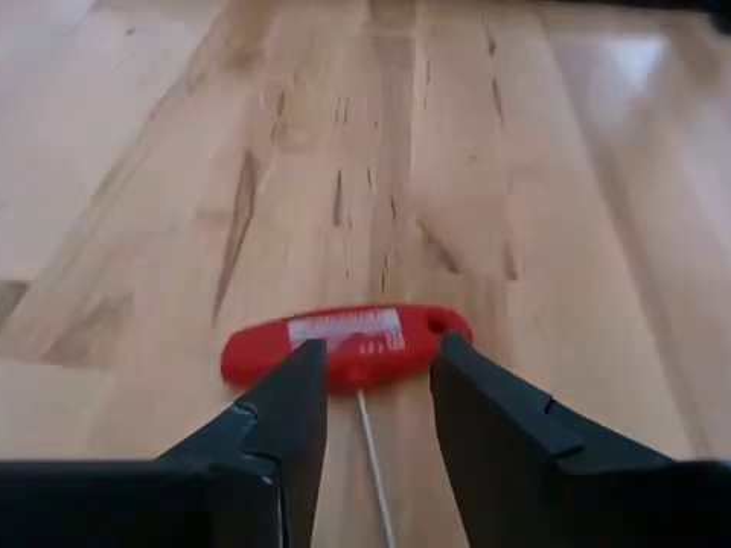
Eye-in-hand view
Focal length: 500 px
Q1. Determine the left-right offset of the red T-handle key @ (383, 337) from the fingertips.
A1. 5 mm to the right

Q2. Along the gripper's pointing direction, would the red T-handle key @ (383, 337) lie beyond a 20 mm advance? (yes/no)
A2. yes

